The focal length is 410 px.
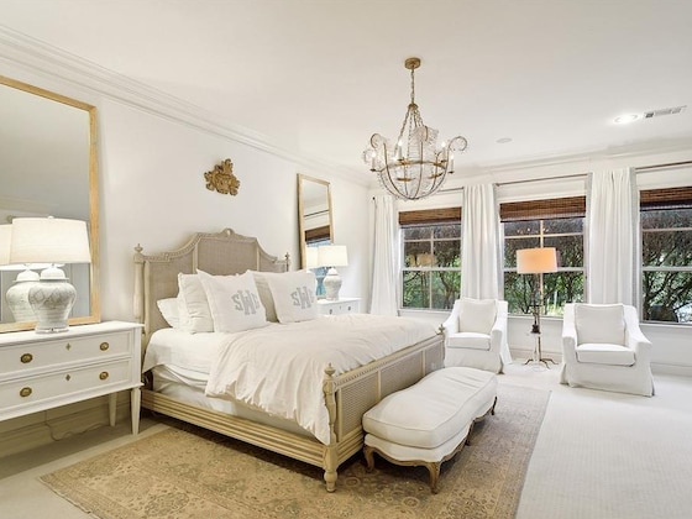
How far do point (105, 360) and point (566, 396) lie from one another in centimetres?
396

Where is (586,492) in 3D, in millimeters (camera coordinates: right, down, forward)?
(1320, 1279, 2202)

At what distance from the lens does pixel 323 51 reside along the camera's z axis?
2.81 metres

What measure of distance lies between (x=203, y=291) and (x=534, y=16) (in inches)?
119

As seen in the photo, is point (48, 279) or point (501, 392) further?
point (501, 392)

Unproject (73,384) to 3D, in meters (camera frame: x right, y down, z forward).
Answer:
(-1.75, 0.81, 2.66)

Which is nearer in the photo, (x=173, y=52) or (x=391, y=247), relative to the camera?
(x=173, y=52)

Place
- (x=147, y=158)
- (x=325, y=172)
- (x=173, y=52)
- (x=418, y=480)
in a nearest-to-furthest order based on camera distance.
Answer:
(x=418, y=480) → (x=173, y=52) → (x=147, y=158) → (x=325, y=172)

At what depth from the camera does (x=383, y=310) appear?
21.4ft

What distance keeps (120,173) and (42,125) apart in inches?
23.0

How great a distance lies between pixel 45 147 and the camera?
9.82 feet

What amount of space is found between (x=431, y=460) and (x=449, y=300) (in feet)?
14.0

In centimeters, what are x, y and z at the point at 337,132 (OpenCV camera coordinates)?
(-9, -139, 448)

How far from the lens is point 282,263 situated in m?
4.88

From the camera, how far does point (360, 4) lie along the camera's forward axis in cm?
231

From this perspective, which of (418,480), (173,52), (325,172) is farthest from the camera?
(325,172)

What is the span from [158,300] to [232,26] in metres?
2.23

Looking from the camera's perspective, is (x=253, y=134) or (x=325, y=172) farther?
(x=325, y=172)

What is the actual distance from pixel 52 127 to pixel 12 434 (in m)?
2.15

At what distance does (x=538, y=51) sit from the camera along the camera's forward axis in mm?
2782

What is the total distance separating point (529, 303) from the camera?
564cm

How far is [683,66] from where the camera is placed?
2.96 meters

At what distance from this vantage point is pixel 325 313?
16.6 feet
